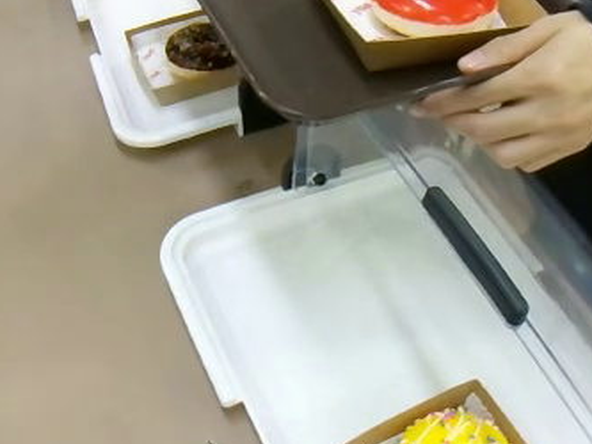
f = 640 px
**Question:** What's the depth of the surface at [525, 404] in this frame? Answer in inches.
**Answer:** approx. 19 in

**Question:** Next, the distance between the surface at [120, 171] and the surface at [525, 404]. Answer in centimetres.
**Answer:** approx. 44 cm

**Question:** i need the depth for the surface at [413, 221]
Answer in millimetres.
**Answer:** approx. 592 mm

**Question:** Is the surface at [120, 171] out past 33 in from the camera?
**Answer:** no

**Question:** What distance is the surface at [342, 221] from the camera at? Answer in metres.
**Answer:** approx. 0.59 m

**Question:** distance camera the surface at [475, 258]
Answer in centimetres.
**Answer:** approx. 33 cm

